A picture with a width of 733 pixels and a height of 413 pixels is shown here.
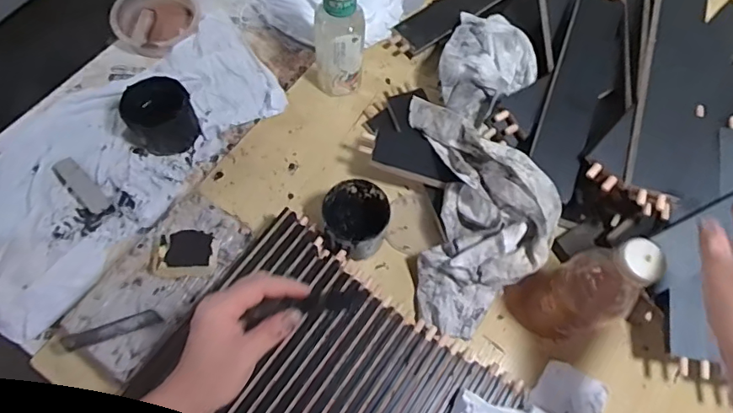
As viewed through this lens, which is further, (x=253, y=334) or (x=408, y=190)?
(x=408, y=190)

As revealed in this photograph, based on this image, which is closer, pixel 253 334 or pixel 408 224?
pixel 253 334

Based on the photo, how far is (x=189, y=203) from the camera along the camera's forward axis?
1.927 feet

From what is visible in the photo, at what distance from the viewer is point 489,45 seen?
2.245ft

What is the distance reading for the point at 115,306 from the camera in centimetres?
53.5

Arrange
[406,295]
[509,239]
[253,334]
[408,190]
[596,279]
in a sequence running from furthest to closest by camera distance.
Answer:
[408,190], [406,295], [509,239], [596,279], [253,334]

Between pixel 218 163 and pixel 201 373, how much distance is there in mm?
365

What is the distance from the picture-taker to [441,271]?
611 mm

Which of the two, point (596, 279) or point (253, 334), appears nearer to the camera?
point (253, 334)

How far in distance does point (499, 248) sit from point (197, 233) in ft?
1.075

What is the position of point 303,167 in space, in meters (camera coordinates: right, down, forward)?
(-0.086, -0.053, 0.693)

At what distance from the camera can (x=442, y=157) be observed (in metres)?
0.638

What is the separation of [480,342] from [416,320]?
9.1 centimetres

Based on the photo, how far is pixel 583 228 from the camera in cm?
66.1

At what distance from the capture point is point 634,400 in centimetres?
60.2

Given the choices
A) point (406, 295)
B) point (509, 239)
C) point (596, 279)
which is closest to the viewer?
point (596, 279)

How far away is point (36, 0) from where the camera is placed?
1439 mm

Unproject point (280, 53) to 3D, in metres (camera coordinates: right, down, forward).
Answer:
(-0.131, -0.234, 0.777)

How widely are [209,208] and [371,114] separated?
27.2 centimetres

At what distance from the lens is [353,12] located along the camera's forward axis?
23.92 inches

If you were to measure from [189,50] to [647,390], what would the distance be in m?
0.760

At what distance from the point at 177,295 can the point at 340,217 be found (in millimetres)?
217

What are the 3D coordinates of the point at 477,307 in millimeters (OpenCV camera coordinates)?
(132, 120, 606)
